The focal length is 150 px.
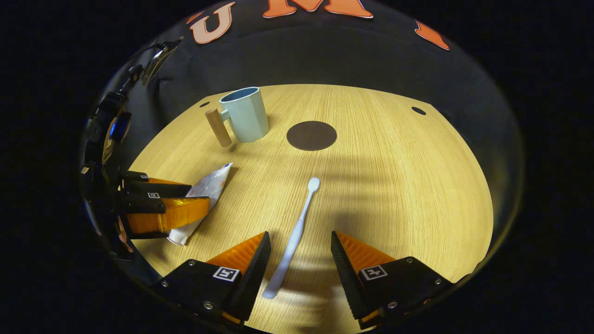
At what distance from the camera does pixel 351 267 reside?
0.247 feet

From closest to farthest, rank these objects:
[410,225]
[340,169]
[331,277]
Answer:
1. [331,277]
2. [410,225]
3. [340,169]

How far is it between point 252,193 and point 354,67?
1.762 feet

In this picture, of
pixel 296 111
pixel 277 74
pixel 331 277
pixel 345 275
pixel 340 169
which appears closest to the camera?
pixel 345 275

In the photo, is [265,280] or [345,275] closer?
[345,275]

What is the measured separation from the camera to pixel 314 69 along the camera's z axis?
1.359 feet

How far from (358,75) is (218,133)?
0.50 meters

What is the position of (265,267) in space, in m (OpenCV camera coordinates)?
(-0.029, 0.097, 0.103)

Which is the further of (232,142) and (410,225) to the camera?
(232,142)

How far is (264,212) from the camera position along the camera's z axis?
17.3 cm

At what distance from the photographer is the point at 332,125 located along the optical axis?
0.28 meters

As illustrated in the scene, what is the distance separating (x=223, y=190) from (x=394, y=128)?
35.3cm

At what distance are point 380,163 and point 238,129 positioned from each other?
0.25 m

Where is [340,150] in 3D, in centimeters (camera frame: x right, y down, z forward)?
(6.7, -3.9, 23.0)

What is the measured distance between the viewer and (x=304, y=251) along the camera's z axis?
0.454 feet

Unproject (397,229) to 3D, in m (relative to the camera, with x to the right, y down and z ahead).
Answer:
(0.119, 0.081, 0.137)

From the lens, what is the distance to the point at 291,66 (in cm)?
42.0

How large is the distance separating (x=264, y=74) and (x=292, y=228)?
620 mm

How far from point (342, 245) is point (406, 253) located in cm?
9.9

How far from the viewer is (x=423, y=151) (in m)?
0.21

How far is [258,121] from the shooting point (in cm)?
24.5

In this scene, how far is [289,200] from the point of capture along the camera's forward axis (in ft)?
0.59

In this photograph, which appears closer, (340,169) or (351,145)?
(340,169)
